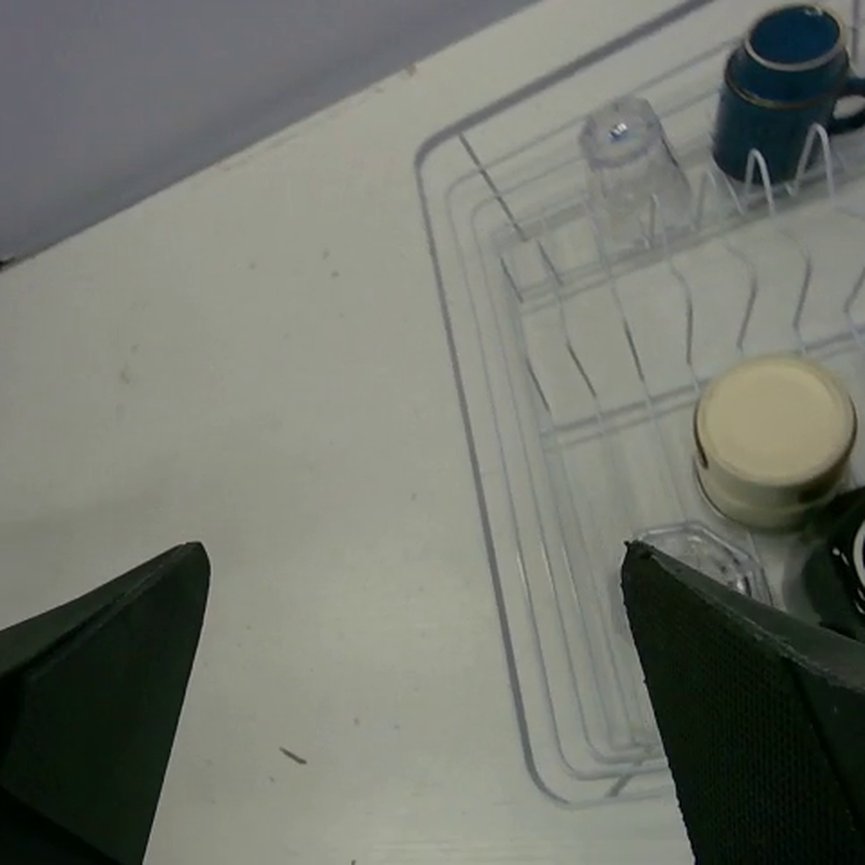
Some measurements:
Would the fingertips end up beyond the cup @ column 788, row 76 if the gripper moved forward exactly 5.7 inches? Return a boolean. false
Would a leftward move of the gripper carry it away from the cup @ column 788, row 76? Return a boolean. true
Going by the photo, to move the dish rack @ column 588, row 337 to where the cup @ column 788, row 76 is, would you go right or left? right
To put the cup @ column 788, row 76 at the dish rack @ column 588, row 337, which way in the frame must it move? Answer with up or down. down
